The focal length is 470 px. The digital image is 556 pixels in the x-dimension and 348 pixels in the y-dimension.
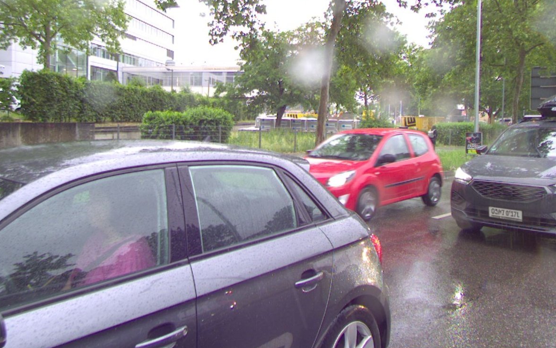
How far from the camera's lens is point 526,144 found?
851 centimetres

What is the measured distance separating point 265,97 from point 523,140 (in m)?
29.5

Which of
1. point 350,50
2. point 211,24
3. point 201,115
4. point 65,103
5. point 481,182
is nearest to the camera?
point 481,182

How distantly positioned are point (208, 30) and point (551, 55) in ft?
73.2

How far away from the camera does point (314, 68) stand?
18728mm

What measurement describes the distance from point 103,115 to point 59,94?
13.8 ft

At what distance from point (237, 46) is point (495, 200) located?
34.5 ft

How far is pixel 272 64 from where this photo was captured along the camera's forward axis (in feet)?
114

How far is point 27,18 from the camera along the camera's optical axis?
28.3 m

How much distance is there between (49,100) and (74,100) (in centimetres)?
157

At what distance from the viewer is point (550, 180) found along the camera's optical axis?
6.07 metres

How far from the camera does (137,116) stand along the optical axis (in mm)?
24798

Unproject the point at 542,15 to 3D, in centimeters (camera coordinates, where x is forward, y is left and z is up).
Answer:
(2427, -1314, 767)

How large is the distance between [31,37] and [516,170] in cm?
3523

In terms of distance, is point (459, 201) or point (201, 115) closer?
point (459, 201)

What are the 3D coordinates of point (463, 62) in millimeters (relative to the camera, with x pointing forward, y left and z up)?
(25531, -9745, 5741)

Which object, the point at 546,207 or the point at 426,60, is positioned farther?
the point at 426,60

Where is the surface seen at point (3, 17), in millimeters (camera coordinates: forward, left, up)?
(26284, 16662, 9076)

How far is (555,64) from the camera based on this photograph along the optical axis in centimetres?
2865

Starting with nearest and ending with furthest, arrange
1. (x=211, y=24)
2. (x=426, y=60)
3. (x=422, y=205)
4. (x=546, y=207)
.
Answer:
1. (x=546, y=207)
2. (x=422, y=205)
3. (x=211, y=24)
4. (x=426, y=60)

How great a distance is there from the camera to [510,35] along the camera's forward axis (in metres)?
26.1

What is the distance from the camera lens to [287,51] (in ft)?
108

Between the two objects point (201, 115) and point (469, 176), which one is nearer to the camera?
point (469, 176)
